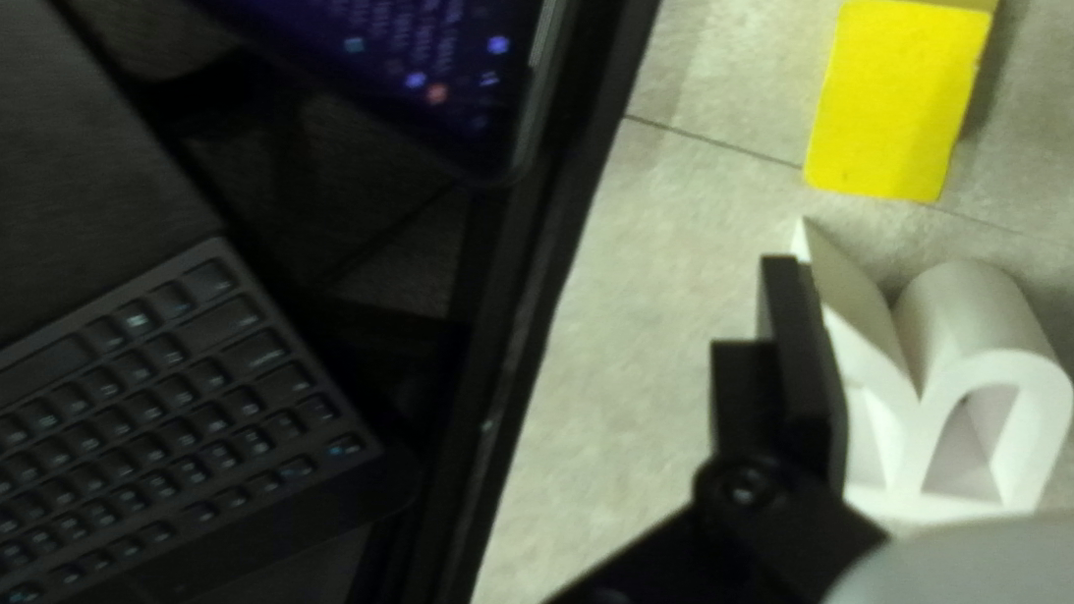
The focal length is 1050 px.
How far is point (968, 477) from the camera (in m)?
0.254
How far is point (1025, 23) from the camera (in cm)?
23.4
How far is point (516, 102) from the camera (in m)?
0.222
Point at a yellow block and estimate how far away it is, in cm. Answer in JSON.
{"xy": [920, 5], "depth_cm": 19.6}
